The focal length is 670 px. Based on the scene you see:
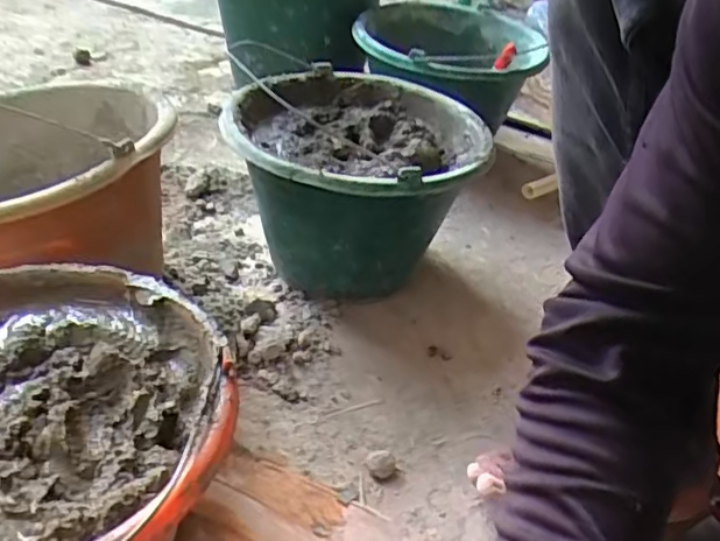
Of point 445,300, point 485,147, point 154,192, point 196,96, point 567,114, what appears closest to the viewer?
point 567,114

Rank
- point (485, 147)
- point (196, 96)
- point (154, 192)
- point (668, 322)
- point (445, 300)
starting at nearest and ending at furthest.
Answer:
1. point (668, 322)
2. point (154, 192)
3. point (485, 147)
4. point (445, 300)
5. point (196, 96)

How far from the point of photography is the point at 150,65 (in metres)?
1.10

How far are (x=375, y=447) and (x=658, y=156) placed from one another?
1.183 ft

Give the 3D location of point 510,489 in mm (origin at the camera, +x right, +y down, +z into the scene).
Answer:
(75, 109, 332)

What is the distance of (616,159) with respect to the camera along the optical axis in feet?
1.33

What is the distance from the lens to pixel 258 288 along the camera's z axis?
0.71 m

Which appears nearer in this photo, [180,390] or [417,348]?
[180,390]

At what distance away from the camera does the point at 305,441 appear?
0.57 metres

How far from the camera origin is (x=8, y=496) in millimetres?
351

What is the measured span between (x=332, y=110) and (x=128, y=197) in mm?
292

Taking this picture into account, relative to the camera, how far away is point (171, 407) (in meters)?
0.42

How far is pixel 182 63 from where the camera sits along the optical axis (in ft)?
3.75

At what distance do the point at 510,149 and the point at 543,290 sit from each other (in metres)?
0.38

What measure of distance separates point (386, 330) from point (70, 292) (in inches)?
12.80

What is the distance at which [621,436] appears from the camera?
31.9 cm

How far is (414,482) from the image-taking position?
1.798 ft

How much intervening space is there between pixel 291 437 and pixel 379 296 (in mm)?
208

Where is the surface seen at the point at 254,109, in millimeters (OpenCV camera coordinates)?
(-108, -165, 682)

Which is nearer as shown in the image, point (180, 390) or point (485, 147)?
point (180, 390)

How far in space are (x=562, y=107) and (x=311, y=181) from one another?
22.8cm

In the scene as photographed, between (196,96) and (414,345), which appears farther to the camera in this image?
(196,96)

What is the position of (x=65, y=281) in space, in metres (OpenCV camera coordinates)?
(-0.207, 0.008, 0.468)
